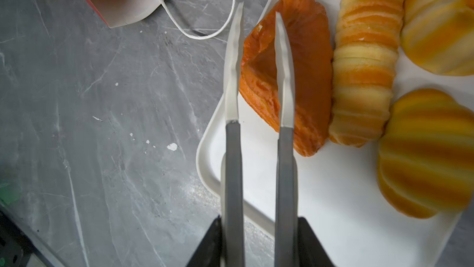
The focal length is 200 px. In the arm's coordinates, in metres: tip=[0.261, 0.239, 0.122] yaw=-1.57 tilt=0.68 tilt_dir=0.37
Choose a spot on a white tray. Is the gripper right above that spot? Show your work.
White tray: at (345, 219)
Where the gripper would land: (256, 227)
Gap right in the picture ≈ 0.052 m
Gap up in the picture ≈ -0.025 m (as if seen from straight overhead; perspective puts the point's pixel above the landing spot)
Picture right, in the arm's axes = (cos(yaw), sin(yaw)) = (cos(-1.57), sin(-1.57)) = (0.001, -1.000)
Picture up, in the arm's axes = (-sin(yaw), cos(yaw)) = (1.000, 0.001)
Move = gap right × picture right + gap up × picture up = 0.052 × (0.001, -1.000) + (-0.025) × (1.000, 0.001) = (-0.025, -0.052) m
Target = tip + move = (0.261, 0.239) + (-0.025, -0.052) = (0.236, 0.187) m
Distance to move = √((-0.025)² + (-0.052)²) = 0.058 m
Lined up (within 0.02 m)? 0.058 ≥ 0.02, so no
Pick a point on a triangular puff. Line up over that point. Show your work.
Triangular puff: at (305, 65)
Where the gripper would land: (256, 227)
Gap right in the picture ≈ 0.024 m
Gap up in the picture ≈ 0.099 m
Picture right, in the arm's axes = (cos(yaw), sin(yaw)) = (cos(-1.57), sin(-1.57)) = (0.001, -1.000)
Picture up, in the arm's axes = (-sin(yaw), cos(yaw)) = (1.000, 0.001)
Move = gap right × picture right + gap up × picture up = 0.024 × (0.001, -1.000) + 0.099 × (1.000, 0.001) = (0.099, -0.024) m
Target = tip + move = (0.261, 0.239) + (0.099, -0.024) = (0.360, 0.215) m
Distance to move = √(0.099² + (-0.024)²) = 0.102 m
Already lined up (within 0.02 m)? 0.102 ≥ 0.02, so no
